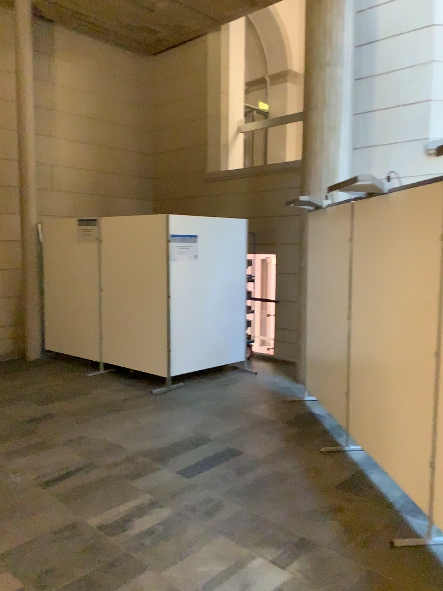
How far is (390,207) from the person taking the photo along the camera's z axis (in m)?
3.13

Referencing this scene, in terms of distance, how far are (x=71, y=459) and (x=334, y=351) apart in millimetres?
2279

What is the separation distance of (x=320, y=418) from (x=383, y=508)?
1.49 metres

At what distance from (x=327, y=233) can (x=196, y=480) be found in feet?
7.57

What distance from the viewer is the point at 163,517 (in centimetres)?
286

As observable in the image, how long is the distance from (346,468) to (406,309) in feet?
4.32

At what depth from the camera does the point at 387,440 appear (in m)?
3.17

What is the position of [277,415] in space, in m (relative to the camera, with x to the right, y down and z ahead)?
(0.52, 1.18, 4.54)

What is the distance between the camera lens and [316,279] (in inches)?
179

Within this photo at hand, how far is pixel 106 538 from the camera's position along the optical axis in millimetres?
2656

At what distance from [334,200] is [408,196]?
1.13m

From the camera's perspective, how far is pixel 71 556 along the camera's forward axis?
98.3 inches

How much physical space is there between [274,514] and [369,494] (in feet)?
2.24

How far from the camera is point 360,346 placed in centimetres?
364

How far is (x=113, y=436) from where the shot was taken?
4016mm

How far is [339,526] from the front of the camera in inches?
109

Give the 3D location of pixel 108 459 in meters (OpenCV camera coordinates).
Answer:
(-0.83, 1.25, 3.60)

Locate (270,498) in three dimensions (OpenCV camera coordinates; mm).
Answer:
(310, 1313, 3062)
